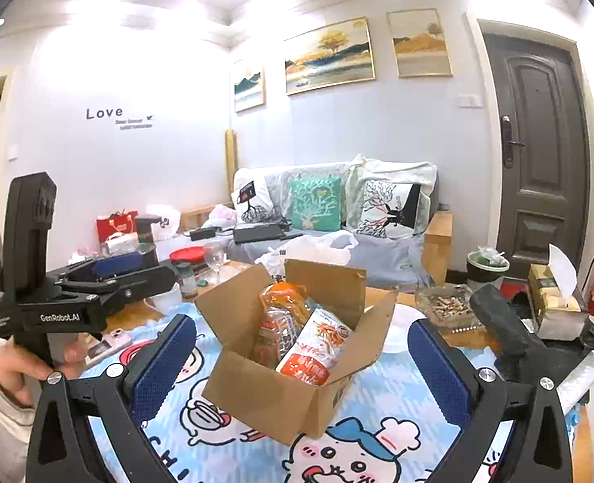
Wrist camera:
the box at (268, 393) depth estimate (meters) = 0.2
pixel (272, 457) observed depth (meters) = 0.2
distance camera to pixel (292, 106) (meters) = 2.0
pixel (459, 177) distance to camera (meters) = 1.4
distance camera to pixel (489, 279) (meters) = 1.1
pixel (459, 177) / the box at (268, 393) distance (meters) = 1.7
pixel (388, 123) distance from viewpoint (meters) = 1.6
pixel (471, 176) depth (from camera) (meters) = 1.4
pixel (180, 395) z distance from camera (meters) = 0.3
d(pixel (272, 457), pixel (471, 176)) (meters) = 1.8
